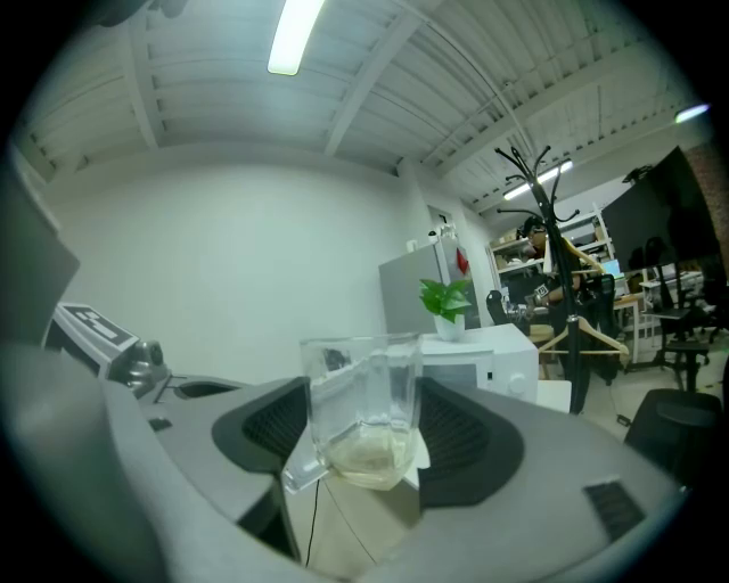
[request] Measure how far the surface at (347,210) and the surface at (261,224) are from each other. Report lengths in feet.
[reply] 2.4 feet
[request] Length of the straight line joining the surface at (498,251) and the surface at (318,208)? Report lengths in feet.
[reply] 10.4 feet
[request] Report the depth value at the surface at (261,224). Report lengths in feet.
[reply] 3.4 feet
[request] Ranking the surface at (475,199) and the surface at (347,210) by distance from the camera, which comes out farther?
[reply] the surface at (475,199)
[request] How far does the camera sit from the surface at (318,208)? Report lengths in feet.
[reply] 4.2 feet
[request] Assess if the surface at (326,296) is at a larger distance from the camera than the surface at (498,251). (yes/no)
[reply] no
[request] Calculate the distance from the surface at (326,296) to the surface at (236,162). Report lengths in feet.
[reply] 4.4 feet
